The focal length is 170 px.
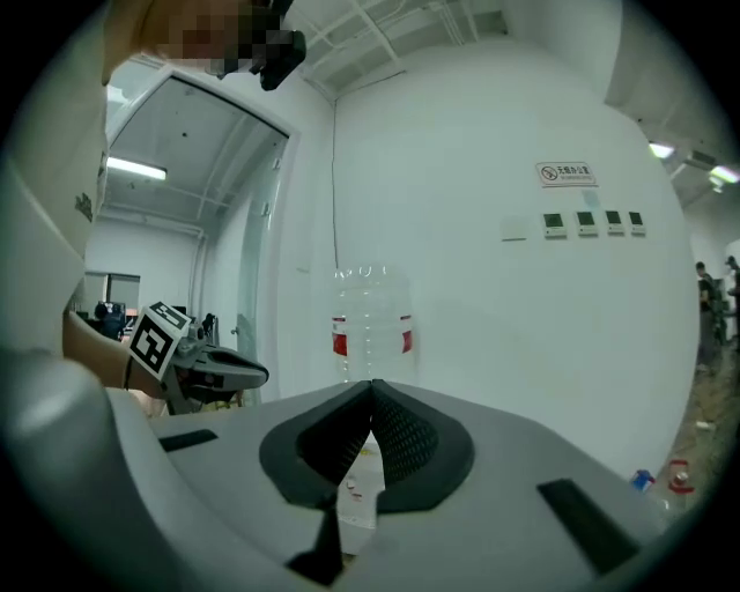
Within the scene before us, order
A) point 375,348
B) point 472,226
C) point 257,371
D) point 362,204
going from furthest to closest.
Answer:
point 362,204
point 472,226
point 375,348
point 257,371

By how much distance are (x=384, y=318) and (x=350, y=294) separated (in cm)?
10.7

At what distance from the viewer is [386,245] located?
744 mm

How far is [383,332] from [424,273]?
1.067 feet

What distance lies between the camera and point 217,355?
208 mm

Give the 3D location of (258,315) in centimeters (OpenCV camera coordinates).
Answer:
(-53.4, 9.2, 74.1)

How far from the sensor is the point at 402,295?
1.555 feet

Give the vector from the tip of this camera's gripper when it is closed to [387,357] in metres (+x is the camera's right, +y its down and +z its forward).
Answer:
(0.051, 0.111, 0.339)

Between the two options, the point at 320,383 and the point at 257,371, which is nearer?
the point at 257,371

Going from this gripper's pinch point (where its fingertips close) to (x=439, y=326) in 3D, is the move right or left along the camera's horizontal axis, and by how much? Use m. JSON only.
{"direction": "right", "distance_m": 0.258}

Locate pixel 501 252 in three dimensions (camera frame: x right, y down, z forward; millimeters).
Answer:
(442, -147, 506)

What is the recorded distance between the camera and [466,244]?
0.573 metres

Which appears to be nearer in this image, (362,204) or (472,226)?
(472,226)

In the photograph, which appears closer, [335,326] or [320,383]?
[335,326]

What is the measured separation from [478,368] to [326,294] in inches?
30.05

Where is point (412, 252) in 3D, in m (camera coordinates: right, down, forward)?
(0.165, -0.174, 0.683)

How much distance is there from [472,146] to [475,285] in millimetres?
608

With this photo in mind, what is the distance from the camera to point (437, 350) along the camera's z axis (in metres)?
0.606

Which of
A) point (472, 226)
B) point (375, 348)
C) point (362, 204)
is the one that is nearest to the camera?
point (375, 348)

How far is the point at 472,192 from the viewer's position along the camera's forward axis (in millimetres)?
560

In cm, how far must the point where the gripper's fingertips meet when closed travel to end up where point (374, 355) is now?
35.3

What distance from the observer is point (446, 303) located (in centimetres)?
60.1

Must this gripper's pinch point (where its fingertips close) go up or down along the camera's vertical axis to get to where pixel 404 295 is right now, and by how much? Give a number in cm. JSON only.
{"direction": "up", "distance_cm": 5.4}

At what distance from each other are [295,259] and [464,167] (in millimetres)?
936

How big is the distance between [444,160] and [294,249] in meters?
0.873

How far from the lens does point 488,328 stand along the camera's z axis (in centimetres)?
51.8

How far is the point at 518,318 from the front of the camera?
46.7 centimetres
